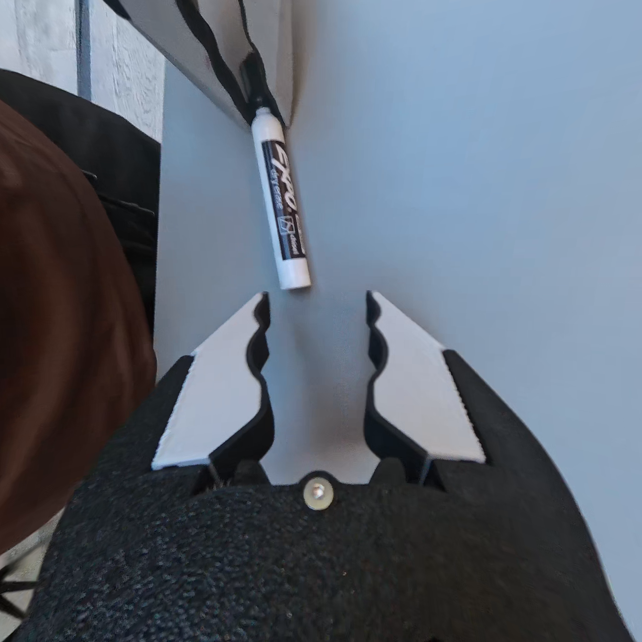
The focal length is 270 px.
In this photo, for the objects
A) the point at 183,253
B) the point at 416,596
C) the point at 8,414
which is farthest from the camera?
the point at 183,253

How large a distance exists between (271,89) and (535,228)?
0.481 ft

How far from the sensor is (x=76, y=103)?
0.747 feet

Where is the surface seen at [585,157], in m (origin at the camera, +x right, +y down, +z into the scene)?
(0.121, -0.075, 0.123)

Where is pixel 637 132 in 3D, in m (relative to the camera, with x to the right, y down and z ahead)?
(0.138, -0.082, 0.118)

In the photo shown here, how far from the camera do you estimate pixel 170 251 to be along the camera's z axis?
189 millimetres

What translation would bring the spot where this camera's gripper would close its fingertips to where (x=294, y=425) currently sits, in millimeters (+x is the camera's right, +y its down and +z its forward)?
(-18, 85, 32)

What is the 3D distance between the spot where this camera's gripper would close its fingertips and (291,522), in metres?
0.116

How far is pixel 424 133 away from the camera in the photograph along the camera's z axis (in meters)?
0.138

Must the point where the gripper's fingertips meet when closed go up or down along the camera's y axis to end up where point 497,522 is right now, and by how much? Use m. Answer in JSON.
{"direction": "down", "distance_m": 0.052}

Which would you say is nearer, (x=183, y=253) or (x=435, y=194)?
(x=435, y=194)

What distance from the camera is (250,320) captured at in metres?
0.109

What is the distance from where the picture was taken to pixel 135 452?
0.204 feet

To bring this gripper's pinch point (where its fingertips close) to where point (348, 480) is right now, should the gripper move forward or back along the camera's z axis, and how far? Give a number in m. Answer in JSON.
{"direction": "forward", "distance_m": 0.029}

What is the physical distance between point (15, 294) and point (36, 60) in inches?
65.89

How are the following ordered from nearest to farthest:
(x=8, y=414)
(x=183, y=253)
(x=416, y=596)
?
(x=416, y=596)
(x=8, y=414)
(x=183, y=253)

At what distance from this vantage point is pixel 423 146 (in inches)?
5.49

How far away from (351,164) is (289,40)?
5.7 centimetres

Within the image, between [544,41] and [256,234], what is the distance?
0.165m

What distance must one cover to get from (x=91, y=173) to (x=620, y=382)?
36.9 centimetres

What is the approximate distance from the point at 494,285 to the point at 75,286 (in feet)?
0.788

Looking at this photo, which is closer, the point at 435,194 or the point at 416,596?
the point at 416,596

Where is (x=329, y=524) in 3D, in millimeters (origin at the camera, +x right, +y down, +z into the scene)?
(2, 36, 48)

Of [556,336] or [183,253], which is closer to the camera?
[556,336]

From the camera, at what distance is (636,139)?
11.8 centimetres

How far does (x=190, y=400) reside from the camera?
0.246 feet

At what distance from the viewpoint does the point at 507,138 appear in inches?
5.11
